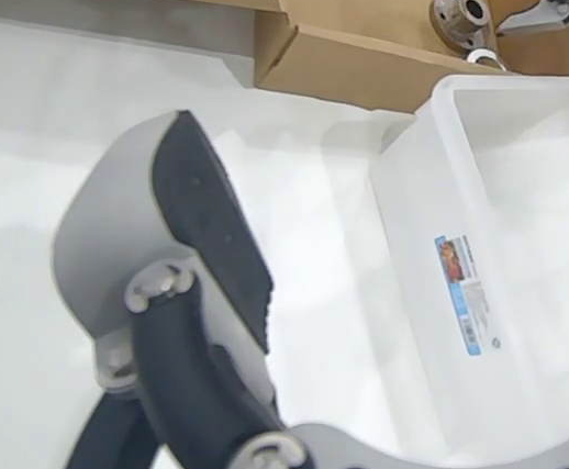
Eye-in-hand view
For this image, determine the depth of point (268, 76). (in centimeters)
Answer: 30.3 cm
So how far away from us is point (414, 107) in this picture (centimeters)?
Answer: 34.3 cm
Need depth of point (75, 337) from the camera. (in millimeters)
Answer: 259 mm
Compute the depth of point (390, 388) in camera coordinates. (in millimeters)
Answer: 302 mm
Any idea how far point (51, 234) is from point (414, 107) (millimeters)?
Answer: 214 mm
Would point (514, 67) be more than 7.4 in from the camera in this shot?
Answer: yes
